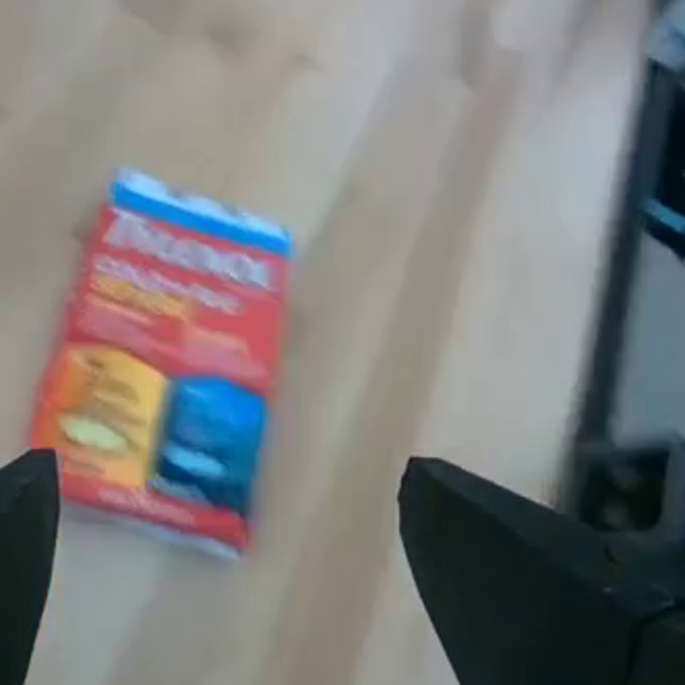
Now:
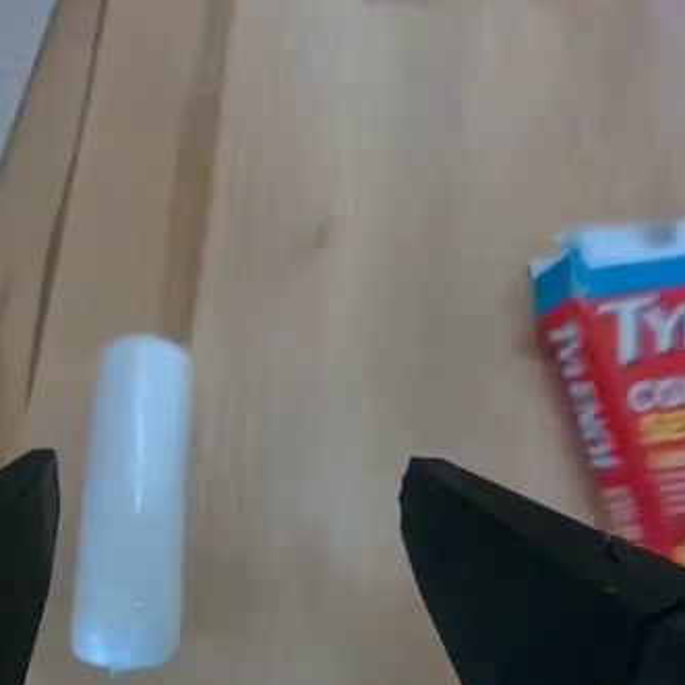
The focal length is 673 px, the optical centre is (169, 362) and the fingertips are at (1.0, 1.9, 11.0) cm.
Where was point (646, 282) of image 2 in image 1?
[148, 209]
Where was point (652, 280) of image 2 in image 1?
[152, 210]
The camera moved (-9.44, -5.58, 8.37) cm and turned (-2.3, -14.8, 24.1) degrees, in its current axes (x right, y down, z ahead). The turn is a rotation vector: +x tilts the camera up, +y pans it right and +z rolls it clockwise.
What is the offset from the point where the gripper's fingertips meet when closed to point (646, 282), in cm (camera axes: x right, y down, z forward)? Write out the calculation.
In image 1: (148, 209)
Lens distortion: small
Without the rotation = (148, 209) rotated by (2.3, 14.8, -24.1) degrees = (251, 165)
Parallax in x = 251 - 646 = -395 px
Pixels from centre = 251 - 169 = 82 px
Depth = (focal length * move right - pixels from centre * move ahead) / parallax = (673 * (-9.44) - 82 * 8.37) / (-395) = (-6353.12 - 686.34) / (-395) = -7039.46 / (-395) = 17.8 cm
Right of the camera ≈ 12.8 cm
Down from the camera ≈ -2.1 cm
Offset = (right, down, depth) - fingertips = (12.8, -2.1, 17.8) - (1.0, 1.9, 11.0) = (11.8, -4.0, 6.8) cm
Between the fingers? no
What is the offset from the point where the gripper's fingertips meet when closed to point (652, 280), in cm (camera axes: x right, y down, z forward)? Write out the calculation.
In image 1: (152, 210)
Lens distortion: small
Without the rotation = (152, 210) rotated by (2.3, 14.8, -24.1) degrees = (255, 164)
Parallax in x = 255 - 652 = -397 px
Pixels from centre = 255 - 169 = 86 px
Depth = (focal length * move right - pixels from centre * move ahead) / parallax = (673 * (-9.44) - 86 * 8.37) / (-397) = (-6353.12 - 719.82) / (-397) = -7072.94 / (-397) = 17.8 cm
Right of the camera ≈ 13.0 cm
Down from the camera ≈ -2.2 cm
Offset = (right, down, depth) - fingertips = (13.0, -2.2, 17.8) - (1.0, 1.9, 11.0) = (12.0, -4.1, 6.8) cm
Between the fingers? no
